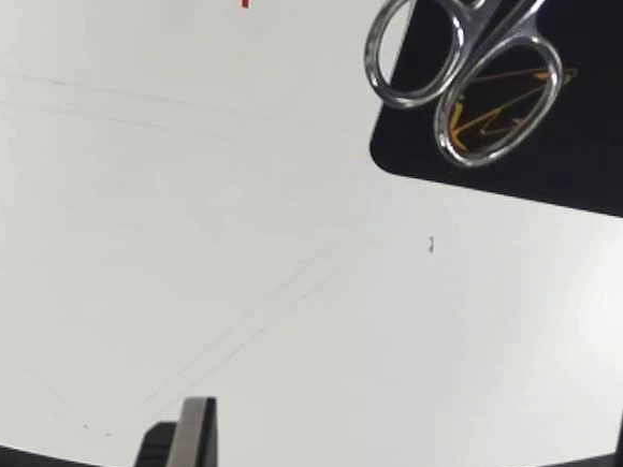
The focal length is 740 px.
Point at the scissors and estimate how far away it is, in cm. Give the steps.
Pixel: (478, 46)
Opposite edges: (368, 39), (561, 62)
Size in the image = sqrt((561 - 368)^2 + (62 - 39)^2) = 194 px
Real size: about 9.1 cm
Depth = focal length * real size / size in the image = 740 * 9.1 / 194 = 34.7 cm
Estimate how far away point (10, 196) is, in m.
0.445
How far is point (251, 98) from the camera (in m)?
0.378
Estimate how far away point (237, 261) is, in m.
0.468
